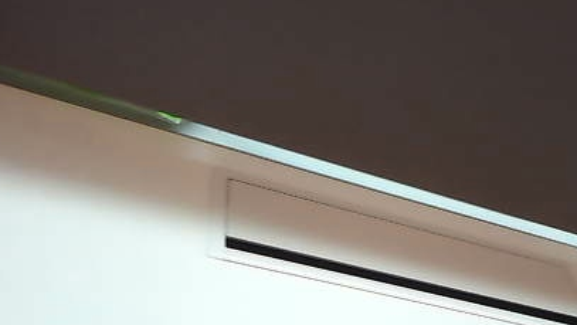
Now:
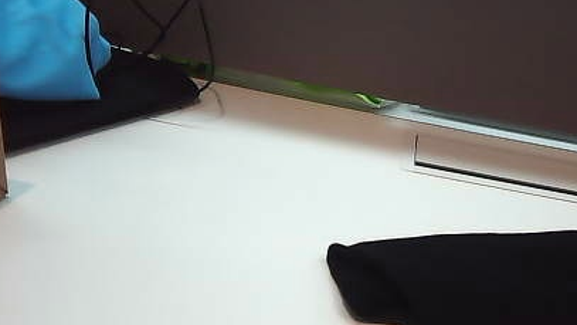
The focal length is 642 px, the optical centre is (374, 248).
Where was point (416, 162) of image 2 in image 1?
[227, 239]
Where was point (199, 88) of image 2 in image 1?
out of view
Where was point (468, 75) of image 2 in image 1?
[295, 101]
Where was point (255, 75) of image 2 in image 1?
out of view
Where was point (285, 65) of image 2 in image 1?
[41, 50]
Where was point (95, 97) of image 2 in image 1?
out of view
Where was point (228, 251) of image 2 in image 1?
out of view
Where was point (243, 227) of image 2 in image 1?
out of view
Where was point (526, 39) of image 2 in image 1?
[370, 73]
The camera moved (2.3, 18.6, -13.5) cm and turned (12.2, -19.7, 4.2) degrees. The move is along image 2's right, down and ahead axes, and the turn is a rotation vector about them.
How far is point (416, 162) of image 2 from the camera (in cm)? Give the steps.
Match in image 1: (227, 239)
Lens distortion: small
Corrected for the turn = (227, 239) rotated by (-12.2, 19.7, -4.2) degrees = (455, 380)
Disparity in y = 380 − 162 = 218 px
Pixels from centre = 380 − 248 = 132 px
Depth = (focal length × move down − pixels from centre × move ahead) / disparity = (642 × 18.6 − 132 × (-13.5)) / 218 = (11941.2 − (-1782)) / 218 = 13723.2 / 218 = 63.0 cm
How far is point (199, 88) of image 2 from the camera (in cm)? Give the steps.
Match in image 1: out of view, so can't triangulate
Estimated depth ≈ 71.3 cm
